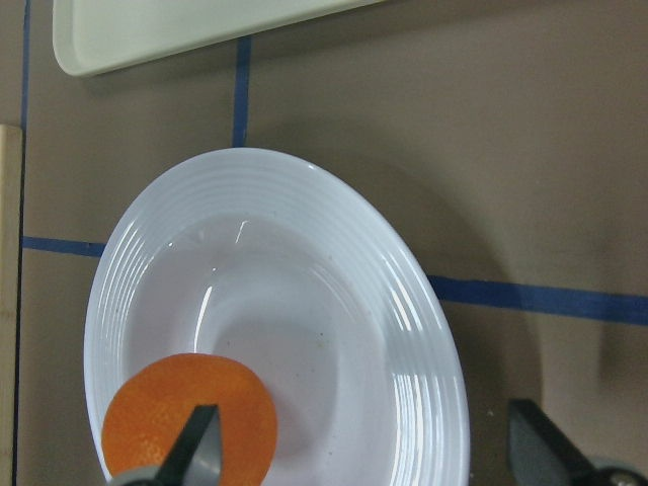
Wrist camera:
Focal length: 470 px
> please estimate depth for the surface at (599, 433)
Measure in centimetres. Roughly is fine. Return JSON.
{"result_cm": 17}
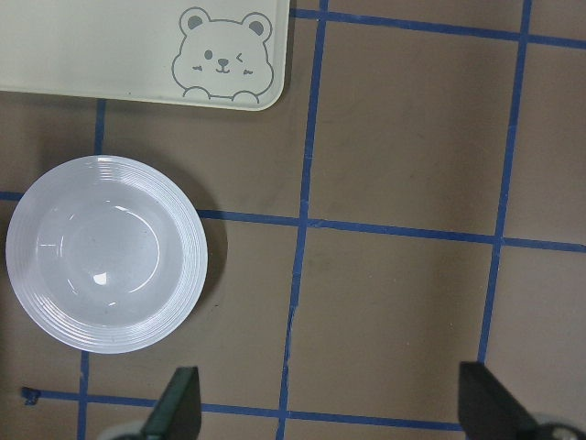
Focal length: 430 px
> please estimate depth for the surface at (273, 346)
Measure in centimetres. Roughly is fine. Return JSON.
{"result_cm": 52}
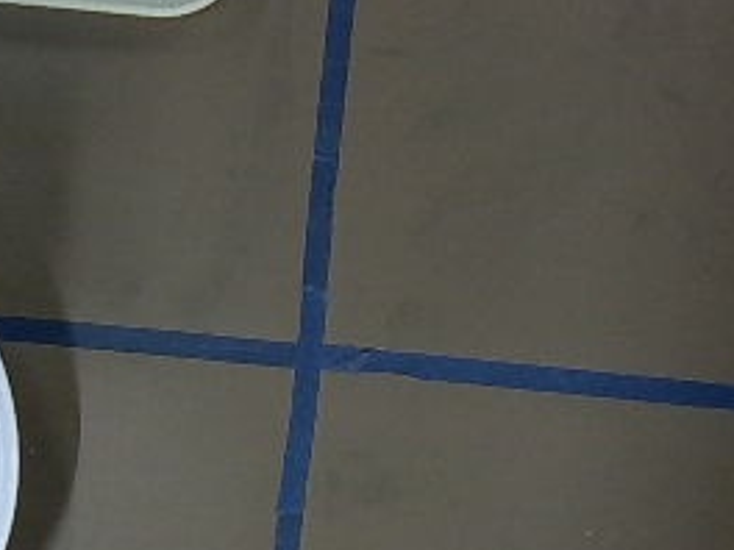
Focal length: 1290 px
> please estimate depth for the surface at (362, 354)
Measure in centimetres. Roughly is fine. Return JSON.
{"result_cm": 51}
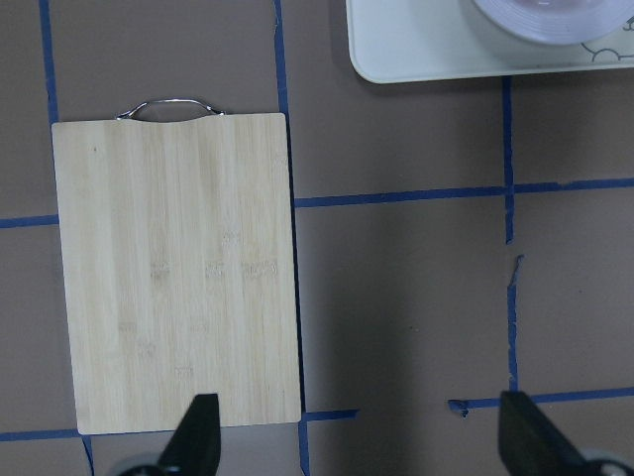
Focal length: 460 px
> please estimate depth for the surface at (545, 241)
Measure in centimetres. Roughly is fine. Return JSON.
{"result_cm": 50}
